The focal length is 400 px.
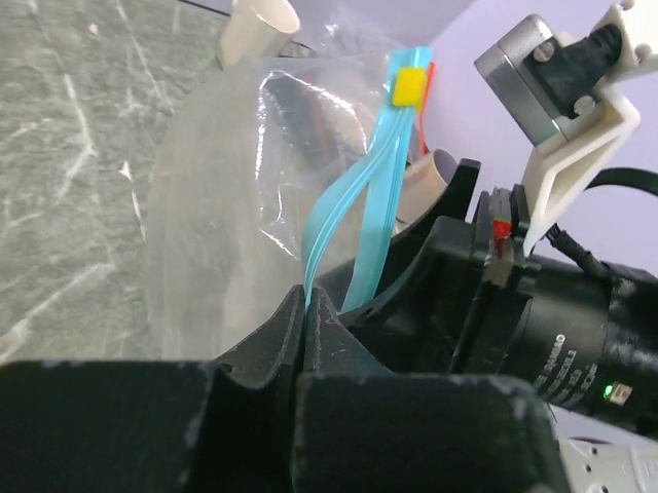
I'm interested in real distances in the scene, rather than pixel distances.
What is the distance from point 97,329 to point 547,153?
37.3cm

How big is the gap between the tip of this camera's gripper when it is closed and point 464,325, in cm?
5.7

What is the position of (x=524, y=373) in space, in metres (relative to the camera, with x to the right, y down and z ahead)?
(0.075, 0.047, 0.152)

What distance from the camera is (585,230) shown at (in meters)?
0.688

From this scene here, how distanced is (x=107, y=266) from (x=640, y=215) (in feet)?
2.470

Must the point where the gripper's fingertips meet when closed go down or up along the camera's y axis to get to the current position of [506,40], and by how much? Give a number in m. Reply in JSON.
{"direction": "up", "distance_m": 0.084}

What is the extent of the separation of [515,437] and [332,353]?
57 mm

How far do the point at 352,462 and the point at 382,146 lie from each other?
0.091 metres

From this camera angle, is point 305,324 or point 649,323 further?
point 649,323

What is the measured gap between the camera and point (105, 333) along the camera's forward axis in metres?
0.360

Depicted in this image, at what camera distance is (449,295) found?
0.486 feet

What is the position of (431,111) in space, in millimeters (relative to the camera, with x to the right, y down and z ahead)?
(226, -300, 874)

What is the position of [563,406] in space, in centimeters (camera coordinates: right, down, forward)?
(9.3, 6.2, 15.6)

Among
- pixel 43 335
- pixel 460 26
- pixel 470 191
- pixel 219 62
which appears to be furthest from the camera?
pixel 460 26

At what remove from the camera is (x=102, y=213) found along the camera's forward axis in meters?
0.400

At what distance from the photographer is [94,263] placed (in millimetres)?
377

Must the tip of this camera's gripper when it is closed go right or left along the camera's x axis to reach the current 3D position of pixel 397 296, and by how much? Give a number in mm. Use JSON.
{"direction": "right", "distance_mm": 33}

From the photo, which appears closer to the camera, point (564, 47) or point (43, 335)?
point (564, 47)

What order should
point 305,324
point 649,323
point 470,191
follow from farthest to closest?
1. point 470,191
2. point 649,323
3. point 305,324

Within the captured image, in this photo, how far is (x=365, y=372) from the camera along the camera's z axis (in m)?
0.076

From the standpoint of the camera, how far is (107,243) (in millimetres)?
392

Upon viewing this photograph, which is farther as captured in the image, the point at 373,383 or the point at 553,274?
the point at 553,274

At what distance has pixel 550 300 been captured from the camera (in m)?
0.151

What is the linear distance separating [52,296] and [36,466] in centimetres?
38.6

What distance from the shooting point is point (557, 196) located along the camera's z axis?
0.139 meters

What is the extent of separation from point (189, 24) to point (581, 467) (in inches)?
30.15

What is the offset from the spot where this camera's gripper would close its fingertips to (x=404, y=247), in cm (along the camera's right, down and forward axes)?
(4.7, -1.9, 6.4)
